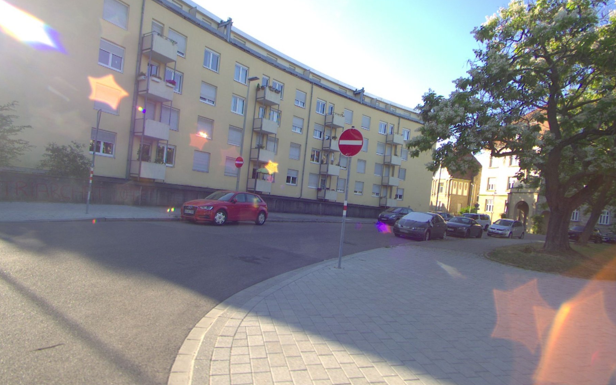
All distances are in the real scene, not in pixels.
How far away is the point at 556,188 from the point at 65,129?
25548 mm

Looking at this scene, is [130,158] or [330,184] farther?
[330,184]

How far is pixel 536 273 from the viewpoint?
8854 mm

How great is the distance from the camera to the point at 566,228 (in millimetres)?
13346

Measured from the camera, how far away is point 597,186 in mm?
13410

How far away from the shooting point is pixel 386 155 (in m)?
45.6

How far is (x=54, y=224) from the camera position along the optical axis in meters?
9.67

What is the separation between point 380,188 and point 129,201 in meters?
35.3

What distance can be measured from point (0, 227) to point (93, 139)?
15.4 m

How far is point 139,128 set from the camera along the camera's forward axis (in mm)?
23319

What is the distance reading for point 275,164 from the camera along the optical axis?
1375 inches

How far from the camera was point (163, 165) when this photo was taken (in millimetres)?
24274

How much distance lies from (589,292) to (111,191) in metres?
16.8

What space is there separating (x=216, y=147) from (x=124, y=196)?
14531 mm

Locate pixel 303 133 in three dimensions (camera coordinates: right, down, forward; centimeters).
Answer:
(-54, -625, 3728)

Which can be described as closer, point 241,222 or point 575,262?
point 575,262

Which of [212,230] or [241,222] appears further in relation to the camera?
[241,222]

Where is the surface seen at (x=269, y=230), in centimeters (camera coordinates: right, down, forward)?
(-157, 149, 1363)

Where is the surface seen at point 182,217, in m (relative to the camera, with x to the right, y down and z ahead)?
(-4.88, 0.94, 13.14)

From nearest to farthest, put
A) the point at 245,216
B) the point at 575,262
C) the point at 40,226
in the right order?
the point at 40,226, the point at 575,262, the point at 245,216

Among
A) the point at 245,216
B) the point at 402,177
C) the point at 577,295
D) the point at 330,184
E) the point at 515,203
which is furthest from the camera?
the point at 515,203

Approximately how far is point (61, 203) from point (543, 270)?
16.7 metres

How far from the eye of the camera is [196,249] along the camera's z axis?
7765mm
